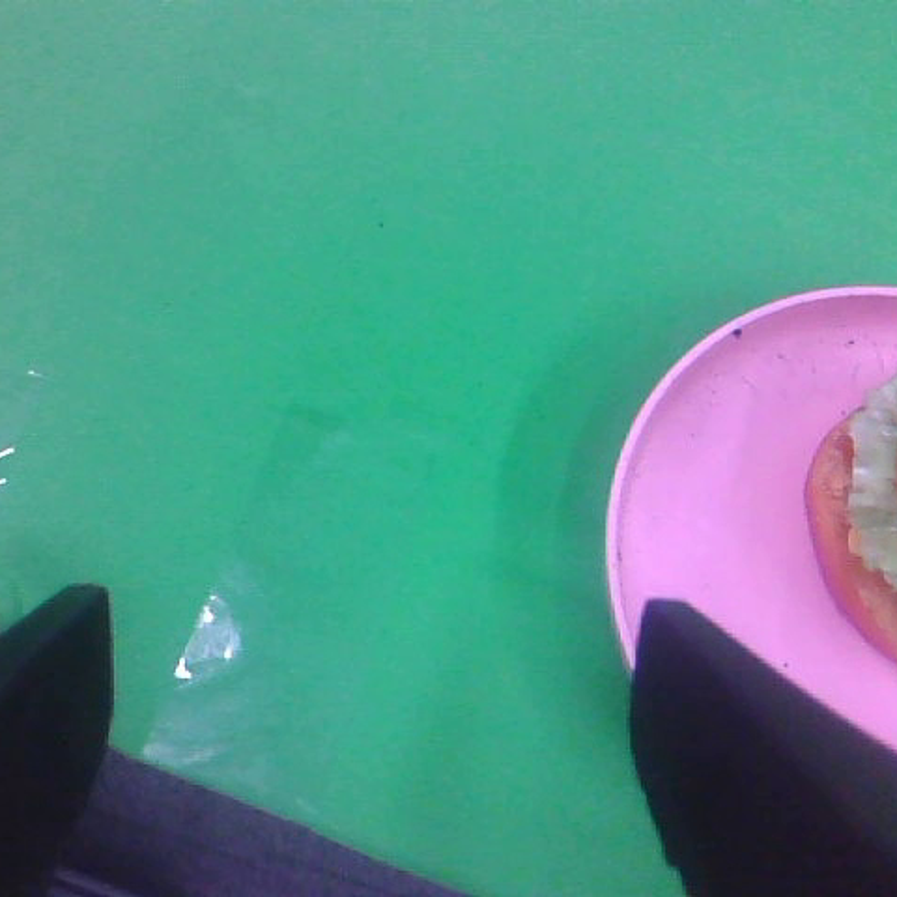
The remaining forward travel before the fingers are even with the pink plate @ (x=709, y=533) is 18.3 cm.
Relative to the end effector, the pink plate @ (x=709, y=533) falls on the right.
